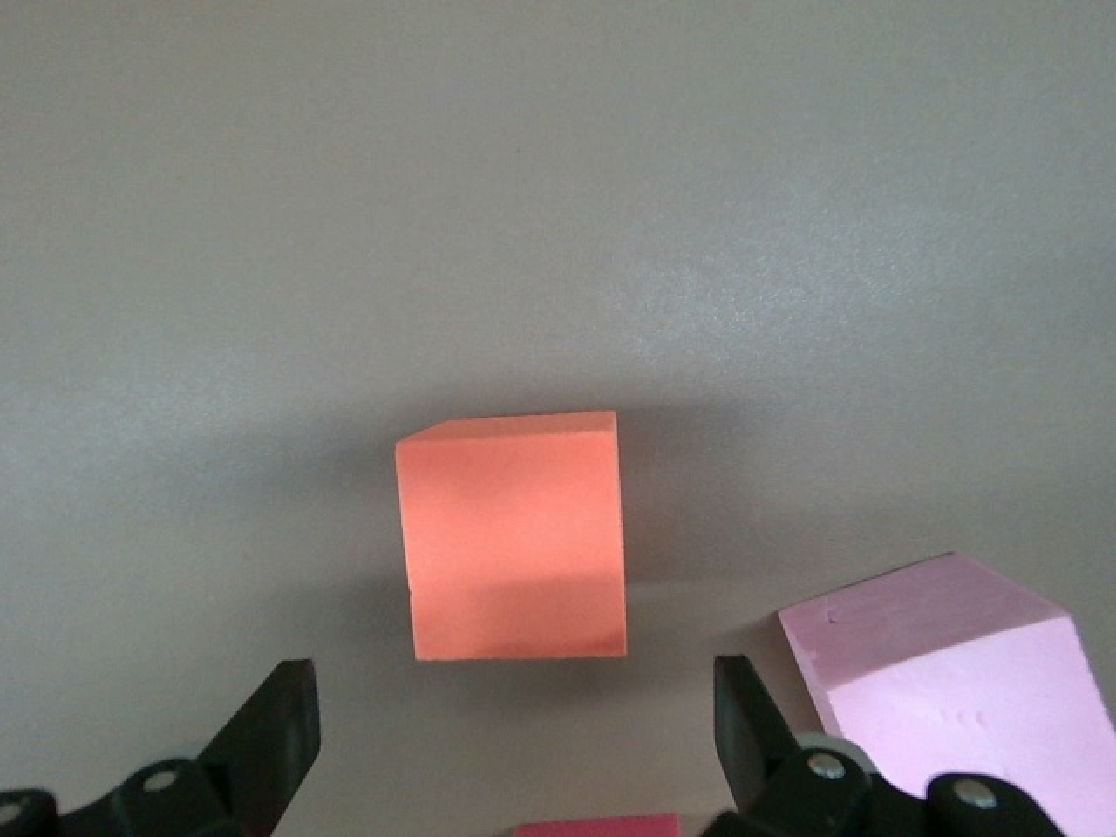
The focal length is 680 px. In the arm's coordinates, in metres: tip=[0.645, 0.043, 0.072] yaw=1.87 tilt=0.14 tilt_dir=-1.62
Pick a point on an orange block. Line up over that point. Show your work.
Orange block: pixel (513, 537)
Where the gripper would land: (531, 635)
Error right in the image ~ -0.004 m
Error up in the image ~ 0.027 m
Image right, in the arm's axes = (cos(yaw), sin(yaw)) = (cos(1.87), sin(1.87)) = (-0.295, 0.956)
Image up, in the arm's axes = (-sin(yaw), cos(yaw)) = (-0.956, -0.295)
Move = error right * image right + error up * image up = -0.004 * (-0.295, 0.956) + 0.027 * (-0.956, -0.295) = (-0.025, -0.012) m
Goal = tip + move = (0.645, 0.043) + (-0.025, -0.012) = (0.620, 0.031) m
Length of the move = sqrt((-0.025)**2 + (-0.012)**2) = 0.028 m
Lined up before moving (within 0.02 m)? 0.028 >= 0.02, so no
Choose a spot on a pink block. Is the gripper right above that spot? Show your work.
Pink block: pixel (949, 680)
Where the gripper would land: (531, 635)
Error right in the image ~ 0.108 m
Error up in the image ~ -0.008 m
Image right, in the arm's axes = (cos(yaw), sin(yaw)) = (cos(1.87), sin(1.87)) = (-0.295, 0.956)
Image up, in the arm's axes = (-sin(yaw), cos(yaw)) = (-0.956, -0.295)
Move = error right * image right + error up * image up = 0.108 * (-0.295, 0.956) + (-0.008) * (-0.956, -0.295) = (-0.024, 0.106) m
Goal = tip + move = (0.645, 0.043) + (-0.024, 0.106) = (0.621, 0.149) m
Length of the move = sqrt((-0.024)**2 + 0.106**2) = 0.109 m
Lined up (within 0.02 m)? 0.109 >= 0.02, so no
